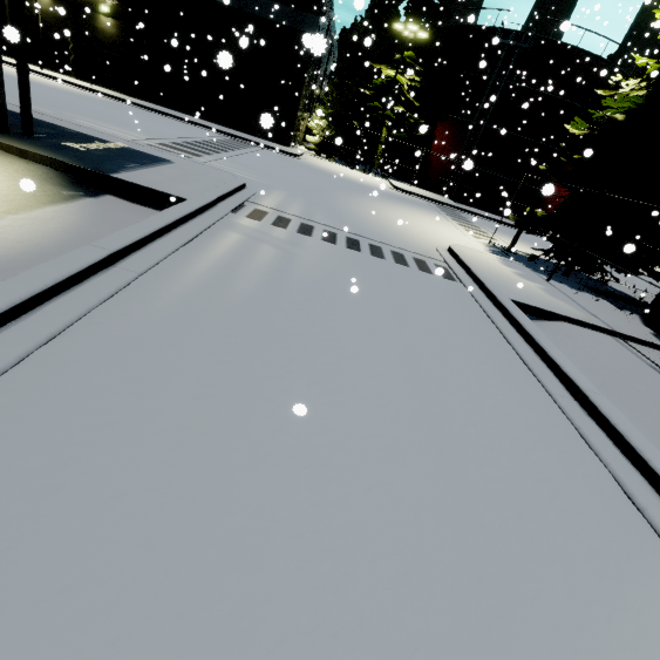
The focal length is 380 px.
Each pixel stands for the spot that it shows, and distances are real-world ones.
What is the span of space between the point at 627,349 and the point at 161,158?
14.0 m

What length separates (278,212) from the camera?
448 inches

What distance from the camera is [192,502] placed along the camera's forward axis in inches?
106

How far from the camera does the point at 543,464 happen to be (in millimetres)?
4433

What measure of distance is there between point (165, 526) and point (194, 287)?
376 centimetres

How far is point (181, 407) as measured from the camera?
3452mm

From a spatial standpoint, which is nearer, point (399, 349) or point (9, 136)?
point (399, 349)

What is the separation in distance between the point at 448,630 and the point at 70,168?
10633mm

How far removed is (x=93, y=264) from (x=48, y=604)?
4.00 metres

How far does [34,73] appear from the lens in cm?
2494

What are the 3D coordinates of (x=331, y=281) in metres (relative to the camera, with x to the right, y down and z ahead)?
(0.00, -0.96, 7.55)

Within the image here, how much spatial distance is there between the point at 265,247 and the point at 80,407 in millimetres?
5660

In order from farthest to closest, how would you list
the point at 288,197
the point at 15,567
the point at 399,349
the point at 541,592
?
the point at 288,197, the point at 399,349, the point at 541,592, the point at 15,567

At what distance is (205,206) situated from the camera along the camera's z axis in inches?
348

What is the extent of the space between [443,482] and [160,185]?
29.4ft

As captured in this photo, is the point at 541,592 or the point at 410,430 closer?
the point at 541,592

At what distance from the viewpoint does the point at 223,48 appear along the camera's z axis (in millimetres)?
27436

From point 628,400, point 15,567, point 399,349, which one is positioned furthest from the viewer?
point 628,400

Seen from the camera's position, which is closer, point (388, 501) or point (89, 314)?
point (388, 501)

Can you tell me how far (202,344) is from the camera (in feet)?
14.4

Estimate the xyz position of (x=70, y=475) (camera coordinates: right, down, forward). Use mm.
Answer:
(-1850, 1035, 2572)

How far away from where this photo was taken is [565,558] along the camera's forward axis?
3347 millimetres

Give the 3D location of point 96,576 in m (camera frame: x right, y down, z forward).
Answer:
(-1.38, 1.45, 2.12)
